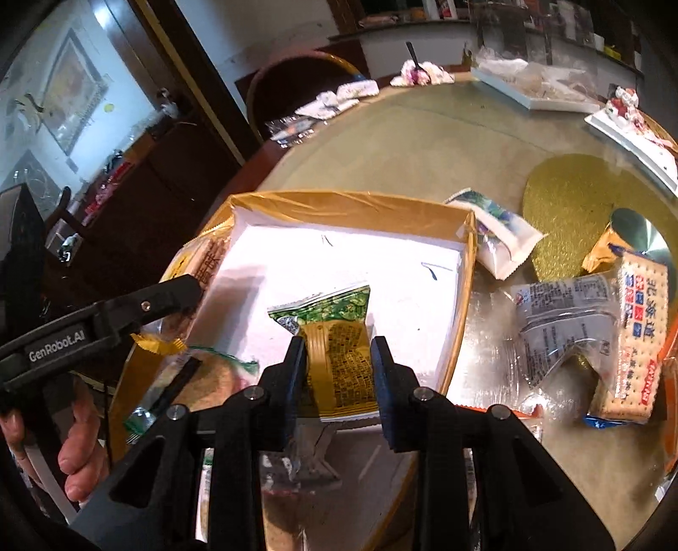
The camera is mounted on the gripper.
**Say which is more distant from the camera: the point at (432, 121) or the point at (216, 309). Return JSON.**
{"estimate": "point at (432, 121)"}

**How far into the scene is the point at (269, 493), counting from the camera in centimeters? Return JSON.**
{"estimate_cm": 12}

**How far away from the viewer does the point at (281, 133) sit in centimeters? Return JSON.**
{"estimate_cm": 46}

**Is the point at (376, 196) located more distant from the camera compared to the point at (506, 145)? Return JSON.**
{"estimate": false}

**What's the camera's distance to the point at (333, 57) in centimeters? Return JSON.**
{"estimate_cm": 98}

